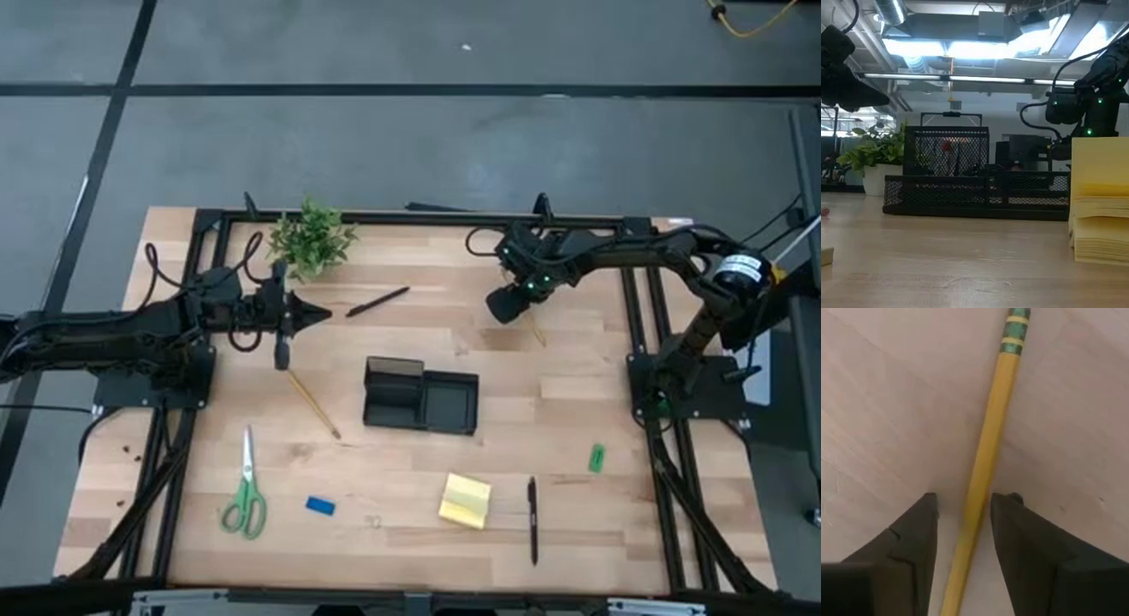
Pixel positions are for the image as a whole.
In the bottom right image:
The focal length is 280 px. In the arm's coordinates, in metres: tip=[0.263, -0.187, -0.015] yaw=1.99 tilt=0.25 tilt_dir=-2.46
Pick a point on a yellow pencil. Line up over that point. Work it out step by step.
Yellow pencil: at (999, 402)
Where the gripper would land: (968, 508)
Gap right in the picture ~ 0.009 m
Gap up in the picture ~ 0.041 m
Picture right, in the arm's axes = (cos(yaw), sin(yaw)) = (cos(1.99), sin(1.99)) = (-0.407, 0.913)
Picture up, in the arm's axes = (-sin(yaw), cos(yaw)) = (-0.913, -0.407)
Move = gap right * picture right + gap up * picture up = 0.009 * (-0.407, 0.913) + 0.041 * (-0.913, -0.407) = (-0.041, -0.008) m
Goal = tip + move = (0.263, -0.187) + (-0.041, -0.008) = (0.222, -0.195) m
Distance to move = sqrt((-0.041)**2 + (-0.008)**2) = 0.042 m
Lined up before the move (within 0.02 m)? 0.042 >= 0.02, so no
